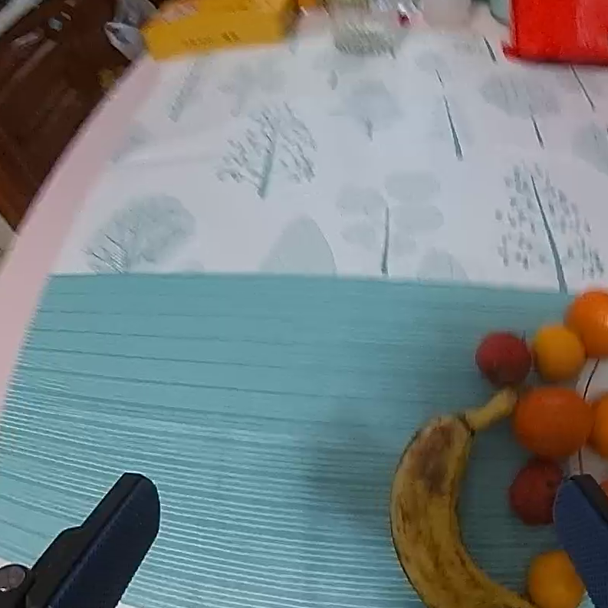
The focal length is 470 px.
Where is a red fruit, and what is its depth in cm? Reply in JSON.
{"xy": [505, 359], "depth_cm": 25.3}
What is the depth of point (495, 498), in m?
0.25
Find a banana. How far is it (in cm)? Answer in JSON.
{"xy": [432, 557], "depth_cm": 20.8}
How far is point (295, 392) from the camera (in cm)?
28.1
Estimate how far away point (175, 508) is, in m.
0.25
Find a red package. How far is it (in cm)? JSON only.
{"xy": [586, 3], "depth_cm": 37.2}
